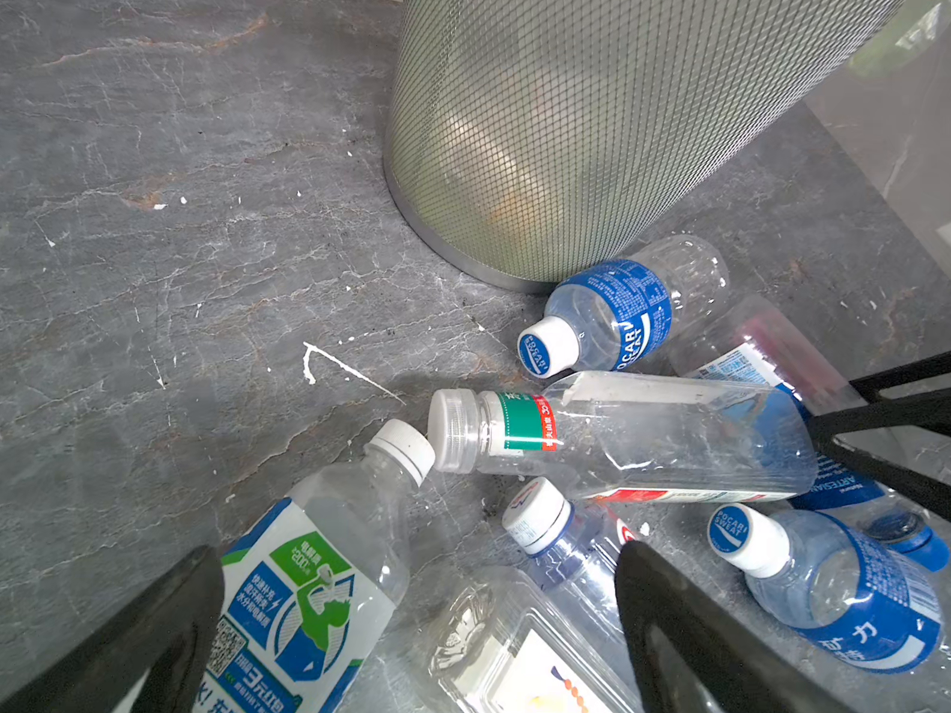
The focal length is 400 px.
Query: If paint floods the photo upward from the bottom, does the blue-labelled bottle at x=639, y=298 stay clear of it longer than the bird-labelled bottle at x=315, y=569?
Result: yes
Query: A person faces the camera. To push the blue-labelled bottle at x=639, y=298 toward the bird-labelled bottle at x=315, y=569, which way should they slide it, their left or right?
Result: right
Query: Which way would a fan aimed from the blue-labelled bottle at x=639, y=298 at the bird-labelled bottle at x=315, y=569 push the air, right or left as seen by the camera?
Result: left
